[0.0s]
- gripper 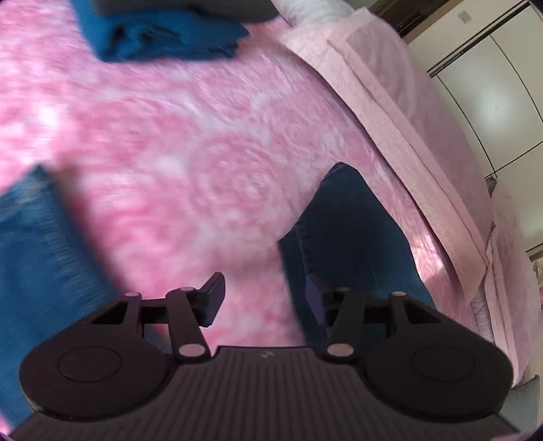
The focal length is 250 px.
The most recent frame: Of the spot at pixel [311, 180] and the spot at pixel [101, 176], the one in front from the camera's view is the spot at pixel [101, 176].
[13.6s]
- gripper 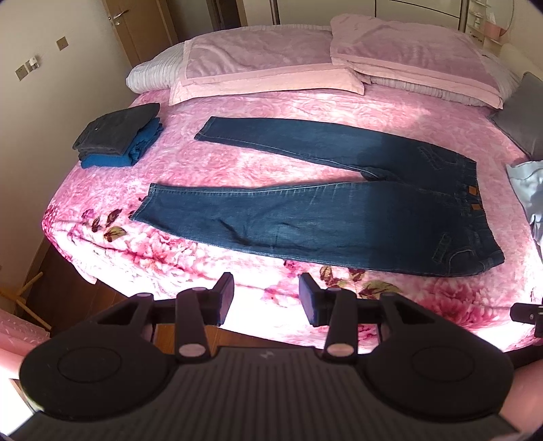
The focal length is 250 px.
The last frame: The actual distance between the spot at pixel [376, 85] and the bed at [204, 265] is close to 90.9 cm.
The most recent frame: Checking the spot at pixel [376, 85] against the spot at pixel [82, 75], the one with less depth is the spot at pixel [376, 85].
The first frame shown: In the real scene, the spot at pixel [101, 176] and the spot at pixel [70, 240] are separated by 5.7 cm, point to point.
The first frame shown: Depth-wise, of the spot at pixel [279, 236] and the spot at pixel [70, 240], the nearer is the spot at pixel [70, 240].
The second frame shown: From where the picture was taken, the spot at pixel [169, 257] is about 52.7 cm away.
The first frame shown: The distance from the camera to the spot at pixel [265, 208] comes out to 26.1 cm.
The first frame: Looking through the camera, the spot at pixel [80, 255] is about 13.8 cm away.
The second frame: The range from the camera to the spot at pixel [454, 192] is 53.3 cm.
